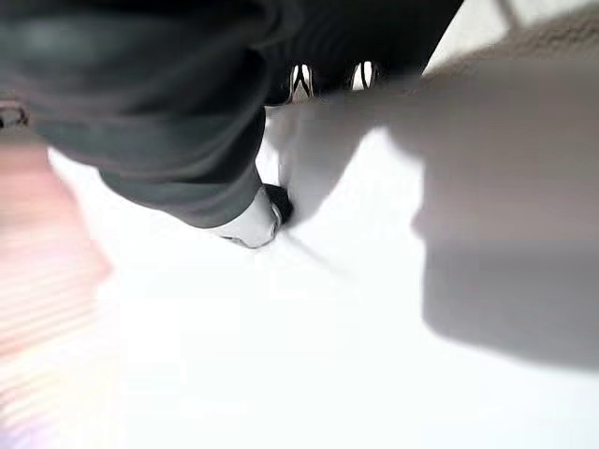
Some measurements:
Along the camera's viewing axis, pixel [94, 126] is 0.07 metres out.
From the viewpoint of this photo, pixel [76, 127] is 0.07 metres away.
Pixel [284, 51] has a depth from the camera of 0.15 metres.
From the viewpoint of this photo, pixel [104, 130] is 0.07 metres away.
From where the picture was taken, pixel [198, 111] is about 0.07 metres away.
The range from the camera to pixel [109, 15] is 0.05 metres.
